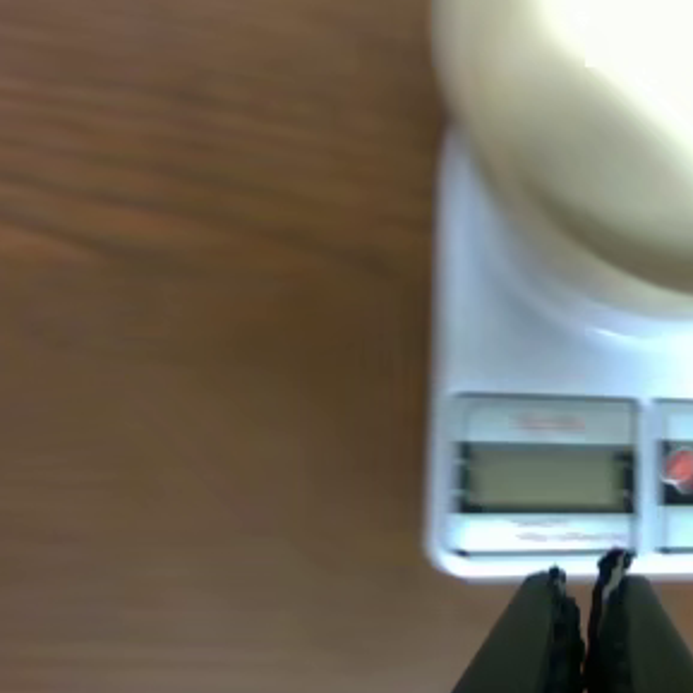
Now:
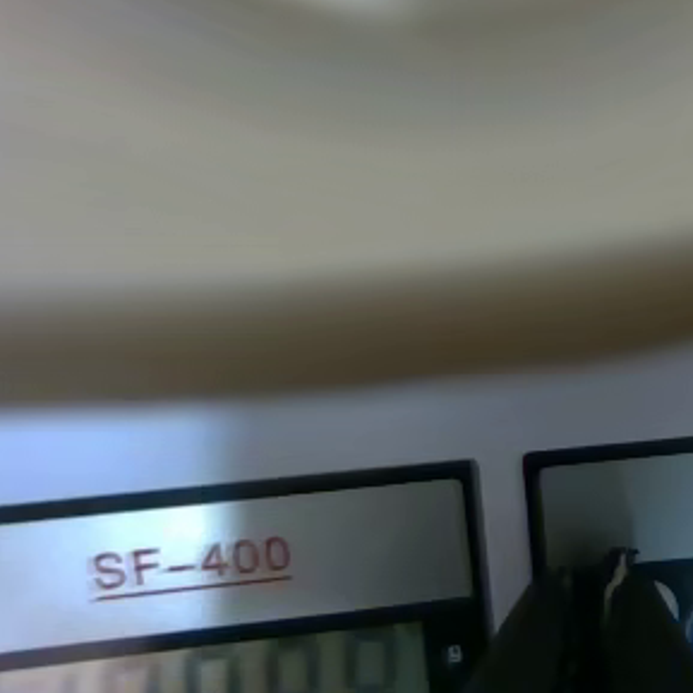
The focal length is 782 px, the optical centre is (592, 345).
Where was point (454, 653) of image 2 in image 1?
[624, 463]
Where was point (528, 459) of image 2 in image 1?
[653, 399]
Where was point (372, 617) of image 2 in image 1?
[600, 447]
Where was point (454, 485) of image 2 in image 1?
[629, 405]
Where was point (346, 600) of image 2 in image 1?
[595, 439]
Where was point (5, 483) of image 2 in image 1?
[495, 386]
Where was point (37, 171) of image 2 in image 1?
[510, 292]
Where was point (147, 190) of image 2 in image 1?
[543, 302]
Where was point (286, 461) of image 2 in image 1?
[581, 392]
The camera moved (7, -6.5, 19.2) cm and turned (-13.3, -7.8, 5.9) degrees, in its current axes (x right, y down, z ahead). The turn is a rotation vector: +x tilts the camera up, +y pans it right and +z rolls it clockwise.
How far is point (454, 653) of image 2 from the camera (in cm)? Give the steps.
Same point in image 1: (624, 463)
Lens distortion: small
Corrected for the turn = (624, 463) rotated by (13.3, 7.8, -5.9) degrees = (734, 271)
Parallax in y = 271 − 653 = -382 px
Pixels from centre = 271 − 345 = -74 px
Depth = (focal length × move down − pixels from centre × move ahead) ÷ parallax = (782 × (-6.5) − (-74) × 19.2) ÷ (-382) = (-5083 − (-1420.8)) ÷ (-382) = -3662.2 ÷ (-382) = 9.6 cm
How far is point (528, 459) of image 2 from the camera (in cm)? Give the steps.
Same point in image 1: (653, 399)
Lens distortion: small
Corrected for the turn = (653, 399) rotated by (13.3, 7.8, -5.9) degrees = (760, 203)
Parallax in y = 203 − 459 = -256 px
Pixels from centre = 203 − 345 = -142 px
Depth = (focal length × move down − pixels from centre × move ahead) ÷ parallax = (782 × (-6.5) − (-142) × 19.2) ÷ (-256) = (-5083 − (-2726.4)) ÷ (-256) = -2356.6 ÷ (-256) = 9.2 cm
